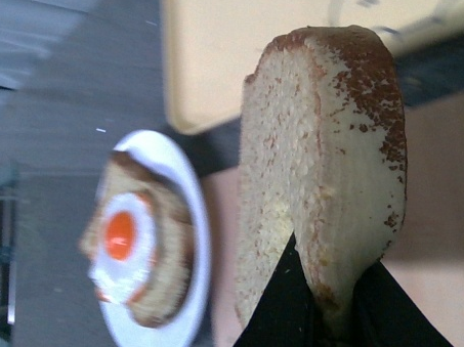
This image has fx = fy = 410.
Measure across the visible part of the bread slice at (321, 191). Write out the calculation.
Physical size ≈ 5.5 cm
Opposite edges: (317, 304), (328, 27)
Size in the image = √((328 − 317)² + (304 − 27)²) = 277 px
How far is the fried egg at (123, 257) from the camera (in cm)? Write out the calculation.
Physical size ≈ 9.2 cm
Opposite edges: (113, 302), (138, 194)
Size in the image = √((138 − 113)² + (302 − 194)²) = 111 px
Depth = focal length × physical size / size in the image = 410 × 9.2 / 111 = 34.0 cm
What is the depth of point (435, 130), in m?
0.189
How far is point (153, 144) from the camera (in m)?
0.362
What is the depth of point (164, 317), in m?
0.313
